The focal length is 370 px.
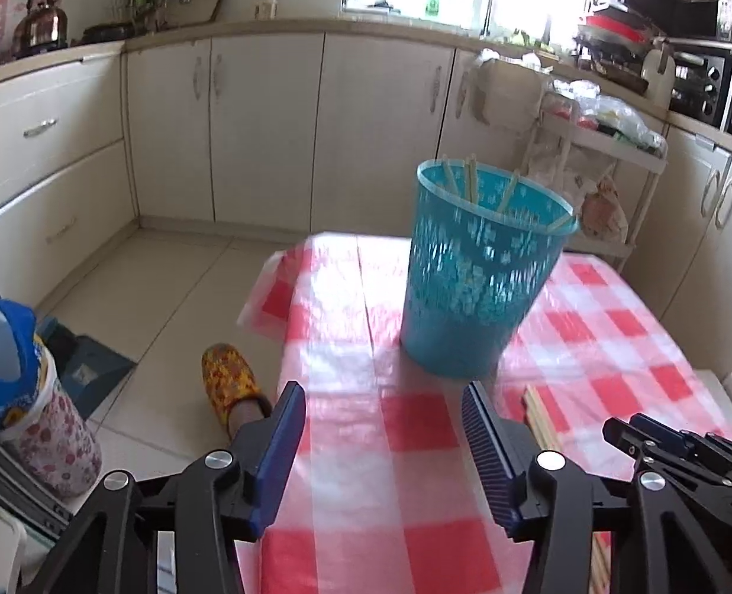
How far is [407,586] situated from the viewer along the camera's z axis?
0.164m

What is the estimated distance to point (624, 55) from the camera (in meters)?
0.861

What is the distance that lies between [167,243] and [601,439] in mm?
1413

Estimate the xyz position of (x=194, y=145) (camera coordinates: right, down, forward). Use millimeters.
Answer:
(-590, -518, 1075)

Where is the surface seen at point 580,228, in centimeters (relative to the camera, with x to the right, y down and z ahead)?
(63.8, -20.6, 93.8)

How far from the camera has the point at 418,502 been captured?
0.214 m

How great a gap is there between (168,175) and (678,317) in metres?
1.752

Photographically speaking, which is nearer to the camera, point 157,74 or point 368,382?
point 368,382

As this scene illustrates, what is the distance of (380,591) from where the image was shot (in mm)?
159

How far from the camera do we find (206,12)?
3.594 feet

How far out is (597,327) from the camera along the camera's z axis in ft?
1.294

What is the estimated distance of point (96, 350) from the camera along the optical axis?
0.777 m

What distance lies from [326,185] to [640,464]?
3.695ft

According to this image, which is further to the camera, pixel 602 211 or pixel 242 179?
pixel 242 179

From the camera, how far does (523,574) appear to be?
16.7 cm

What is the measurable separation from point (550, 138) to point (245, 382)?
927mm

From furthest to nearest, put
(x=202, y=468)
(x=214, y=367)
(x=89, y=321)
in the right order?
(x=89, y=321) > (x=214, y=367) > (x=202, y=468)

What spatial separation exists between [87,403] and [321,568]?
78.6 cm

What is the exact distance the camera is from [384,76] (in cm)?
90.5

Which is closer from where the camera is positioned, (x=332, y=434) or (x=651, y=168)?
(x=332, y=434)

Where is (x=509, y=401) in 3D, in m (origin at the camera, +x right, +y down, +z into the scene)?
(0.126, 0.093, 0.296)

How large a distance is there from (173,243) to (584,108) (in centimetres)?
139.2

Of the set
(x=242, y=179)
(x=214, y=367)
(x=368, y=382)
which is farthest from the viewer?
(x=242, y=179)
